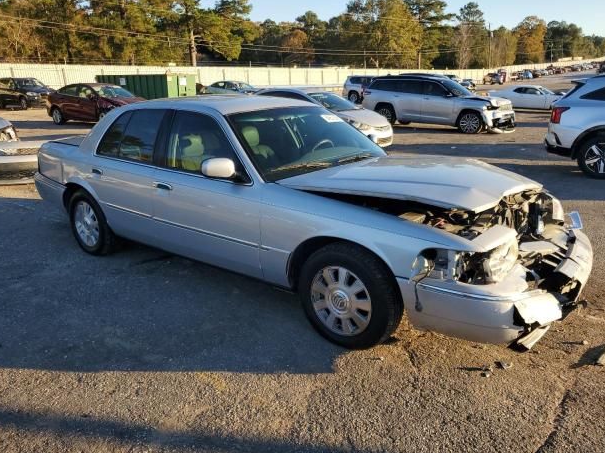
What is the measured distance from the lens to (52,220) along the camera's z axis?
706cm

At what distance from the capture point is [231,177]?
3.98 metres

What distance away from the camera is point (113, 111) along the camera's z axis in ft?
17.6

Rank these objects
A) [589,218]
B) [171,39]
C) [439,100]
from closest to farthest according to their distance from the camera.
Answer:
[589,218]
[439,100]
[171,39]

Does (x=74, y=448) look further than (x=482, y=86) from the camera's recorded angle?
No

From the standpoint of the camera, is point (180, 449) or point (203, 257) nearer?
point (180, 449)

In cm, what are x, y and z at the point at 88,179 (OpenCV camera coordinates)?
(-212, -47, 531)

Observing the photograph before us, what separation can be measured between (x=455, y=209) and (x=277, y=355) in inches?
59.4

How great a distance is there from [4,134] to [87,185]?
5.57 m

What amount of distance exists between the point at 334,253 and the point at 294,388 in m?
0.87

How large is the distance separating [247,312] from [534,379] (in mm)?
2103

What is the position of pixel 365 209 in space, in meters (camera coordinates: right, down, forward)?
(0.41, -0.11, 3.45)

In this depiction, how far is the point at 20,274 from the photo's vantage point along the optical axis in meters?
5.08

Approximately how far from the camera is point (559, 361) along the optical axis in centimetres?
343

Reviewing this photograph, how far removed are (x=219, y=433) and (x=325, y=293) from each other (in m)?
1.16

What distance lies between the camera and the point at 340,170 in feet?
13.2

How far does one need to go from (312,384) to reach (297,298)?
50.0 inches

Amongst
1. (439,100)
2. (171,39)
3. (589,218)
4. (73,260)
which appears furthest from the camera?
(171,39)

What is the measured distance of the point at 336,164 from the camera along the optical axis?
13.9 feet

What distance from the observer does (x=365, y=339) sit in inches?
136

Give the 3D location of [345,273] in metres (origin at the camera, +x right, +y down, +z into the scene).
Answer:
(0.28, 0.30, 3.43)

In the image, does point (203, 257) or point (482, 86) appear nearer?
point (203, 257)

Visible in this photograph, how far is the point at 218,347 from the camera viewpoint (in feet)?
12.1
